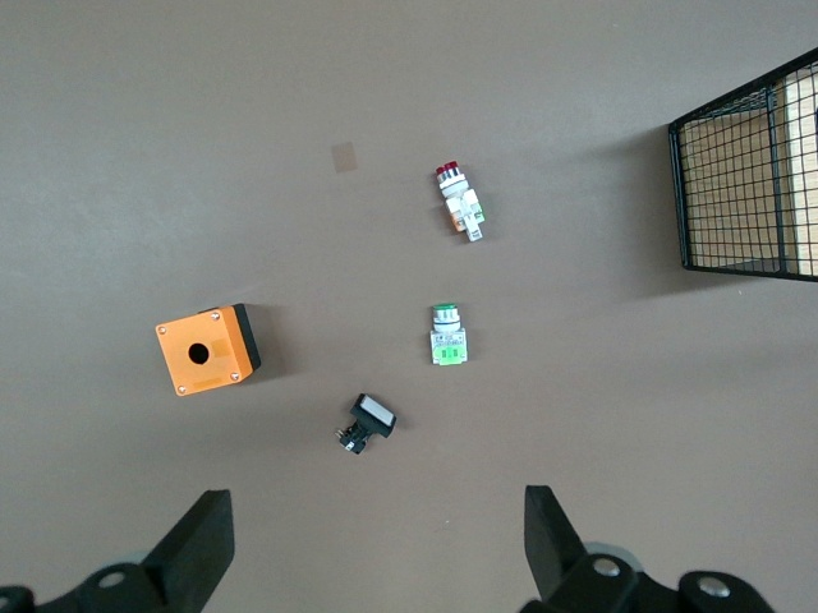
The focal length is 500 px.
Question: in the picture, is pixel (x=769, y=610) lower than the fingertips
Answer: Yes.

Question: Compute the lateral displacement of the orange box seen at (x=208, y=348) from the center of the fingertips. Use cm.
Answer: That's 20 centimeters to the left.

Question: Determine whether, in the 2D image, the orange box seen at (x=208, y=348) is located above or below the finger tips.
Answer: In the 2D image, the orange box seen at (x=208, y=348) is above the finger tips.

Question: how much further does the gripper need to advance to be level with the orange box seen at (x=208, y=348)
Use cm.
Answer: Looks like 33 centimeters.

